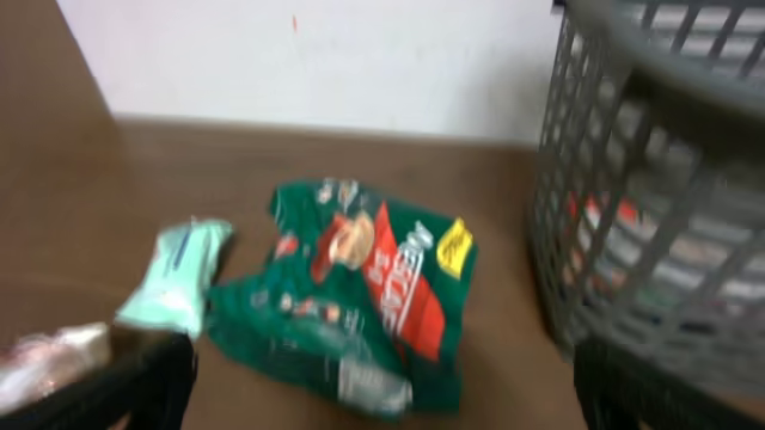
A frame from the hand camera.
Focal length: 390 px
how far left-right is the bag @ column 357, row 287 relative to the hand 2.1 cm to the left
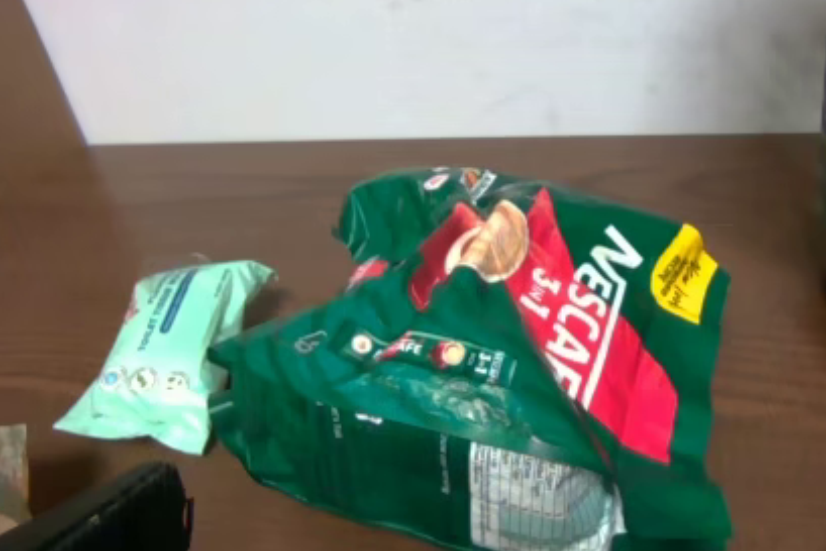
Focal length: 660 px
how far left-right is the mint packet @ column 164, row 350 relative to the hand 17.6 cm to the left
